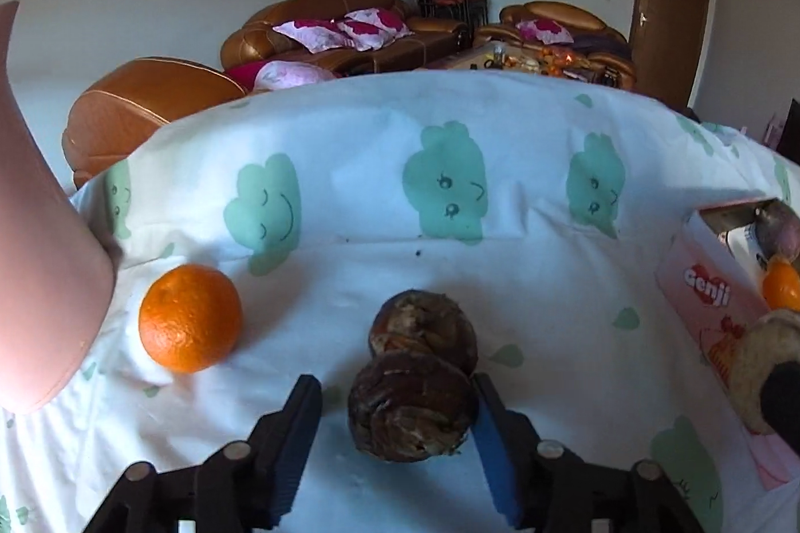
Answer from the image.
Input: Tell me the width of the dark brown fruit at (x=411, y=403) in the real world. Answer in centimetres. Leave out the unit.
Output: 3.8
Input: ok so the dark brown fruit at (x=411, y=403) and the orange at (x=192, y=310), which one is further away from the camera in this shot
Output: orange
